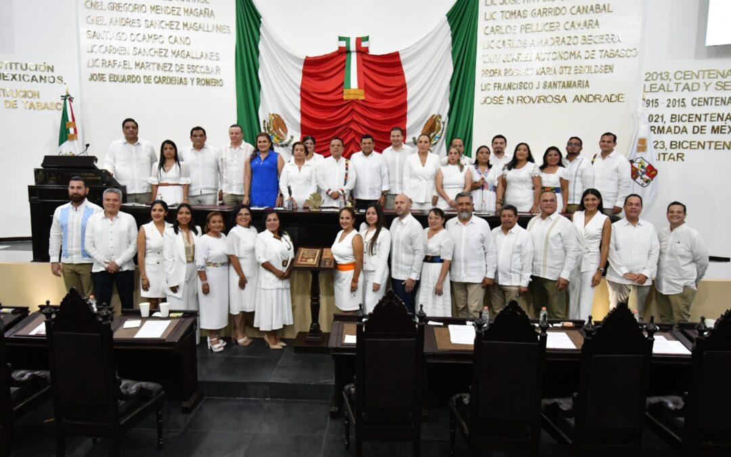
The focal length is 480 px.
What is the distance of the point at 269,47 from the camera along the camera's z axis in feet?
27.3

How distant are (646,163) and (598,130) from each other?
89cm

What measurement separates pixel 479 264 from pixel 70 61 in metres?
7.93

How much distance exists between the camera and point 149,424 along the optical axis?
12.8 feet

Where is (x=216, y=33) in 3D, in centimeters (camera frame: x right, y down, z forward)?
(-260, -341, 842)

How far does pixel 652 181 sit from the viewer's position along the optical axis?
7676mm

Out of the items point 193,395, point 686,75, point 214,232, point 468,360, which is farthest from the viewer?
point 686,75

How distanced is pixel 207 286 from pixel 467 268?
106 inches

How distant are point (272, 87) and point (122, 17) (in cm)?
283

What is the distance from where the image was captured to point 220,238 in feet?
16.6

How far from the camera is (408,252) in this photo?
5074 millimetres

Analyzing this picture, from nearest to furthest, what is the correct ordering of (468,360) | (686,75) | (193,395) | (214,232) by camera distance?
(468,360), (193,395), (214,232), (686,75)

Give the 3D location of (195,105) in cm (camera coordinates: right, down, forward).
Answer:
(-301, -217, 855)

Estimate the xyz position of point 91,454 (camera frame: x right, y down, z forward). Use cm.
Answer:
(-197, 163, 347)

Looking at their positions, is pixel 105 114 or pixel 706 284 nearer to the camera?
pixel 706 284

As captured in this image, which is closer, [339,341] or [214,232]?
[339,341]

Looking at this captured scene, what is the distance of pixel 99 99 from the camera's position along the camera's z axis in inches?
333

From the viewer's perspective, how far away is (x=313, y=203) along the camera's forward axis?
234 inches

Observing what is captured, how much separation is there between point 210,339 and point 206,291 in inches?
22.1

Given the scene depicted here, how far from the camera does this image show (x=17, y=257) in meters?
6.68

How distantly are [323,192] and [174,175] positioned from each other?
1980mm

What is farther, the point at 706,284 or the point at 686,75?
the point at 686,75

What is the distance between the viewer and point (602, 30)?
7.62 metres
